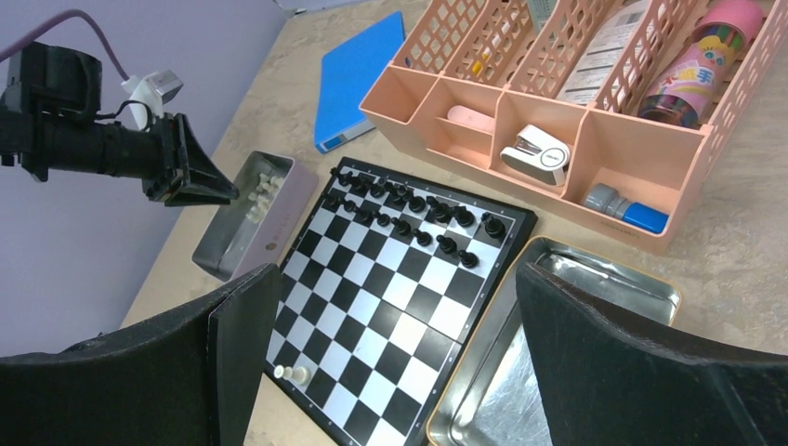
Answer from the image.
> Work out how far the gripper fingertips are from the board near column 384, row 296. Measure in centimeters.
~28.1 cm
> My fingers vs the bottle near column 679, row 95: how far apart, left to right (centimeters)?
right by 22.8 cm
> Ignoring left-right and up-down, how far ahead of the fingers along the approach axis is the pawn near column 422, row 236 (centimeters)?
~17.9 cm
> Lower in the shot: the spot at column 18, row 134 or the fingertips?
the fingertips
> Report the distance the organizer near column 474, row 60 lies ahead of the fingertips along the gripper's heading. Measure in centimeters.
~34.6 cm
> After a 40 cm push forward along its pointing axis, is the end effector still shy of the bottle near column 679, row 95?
no
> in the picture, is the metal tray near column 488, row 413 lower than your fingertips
yes
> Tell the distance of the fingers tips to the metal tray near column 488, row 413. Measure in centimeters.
~25.0 cm
